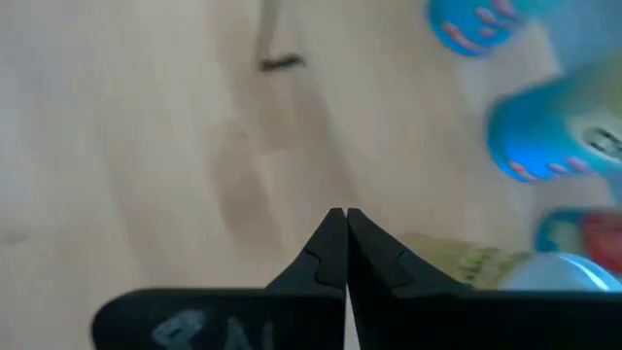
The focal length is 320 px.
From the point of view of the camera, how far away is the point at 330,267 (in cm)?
6.6

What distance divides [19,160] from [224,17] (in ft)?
0.813

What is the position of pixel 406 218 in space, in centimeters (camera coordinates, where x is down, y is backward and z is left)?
(2.9, -20.9, -6.4)

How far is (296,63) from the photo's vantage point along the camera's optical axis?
36.2cm

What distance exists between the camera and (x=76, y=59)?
0.315 metres

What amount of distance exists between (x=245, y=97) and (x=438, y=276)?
12.48 inches

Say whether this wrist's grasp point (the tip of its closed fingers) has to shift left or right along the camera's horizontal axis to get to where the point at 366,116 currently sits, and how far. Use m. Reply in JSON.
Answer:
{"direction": "right", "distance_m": 0.027}

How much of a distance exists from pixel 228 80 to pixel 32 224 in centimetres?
23.1

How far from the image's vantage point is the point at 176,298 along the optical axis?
0.112ft

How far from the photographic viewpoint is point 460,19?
0.670 feet

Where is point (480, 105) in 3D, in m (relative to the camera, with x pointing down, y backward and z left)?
(-0.051, -0.232, -0.125)

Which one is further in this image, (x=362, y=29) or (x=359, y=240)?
(x=362, y=29)

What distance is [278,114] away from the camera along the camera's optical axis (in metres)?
0.351

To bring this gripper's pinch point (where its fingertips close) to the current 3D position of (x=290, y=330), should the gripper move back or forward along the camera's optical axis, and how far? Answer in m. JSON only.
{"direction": "back", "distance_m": 0.074}

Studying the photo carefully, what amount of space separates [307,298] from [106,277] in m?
0.336

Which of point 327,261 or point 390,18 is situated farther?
point 390,18

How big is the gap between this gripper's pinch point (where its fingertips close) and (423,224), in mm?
121

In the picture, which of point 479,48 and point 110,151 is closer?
point 479,48

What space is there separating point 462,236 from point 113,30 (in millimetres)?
380

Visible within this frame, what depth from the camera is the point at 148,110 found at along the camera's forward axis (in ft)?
1.061

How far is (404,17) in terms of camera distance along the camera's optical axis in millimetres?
228

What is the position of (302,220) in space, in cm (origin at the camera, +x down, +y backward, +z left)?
(4.9, -34.1, 0.8)

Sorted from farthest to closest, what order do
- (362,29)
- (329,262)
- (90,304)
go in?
(90,304) → (362,29) → (329,262)

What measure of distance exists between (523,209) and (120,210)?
0.349 m

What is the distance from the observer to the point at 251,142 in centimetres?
34.1

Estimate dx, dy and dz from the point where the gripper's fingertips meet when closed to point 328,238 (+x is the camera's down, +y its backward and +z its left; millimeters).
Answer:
(-2, 28, 6)

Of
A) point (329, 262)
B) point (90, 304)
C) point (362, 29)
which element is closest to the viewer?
point (329, 262)
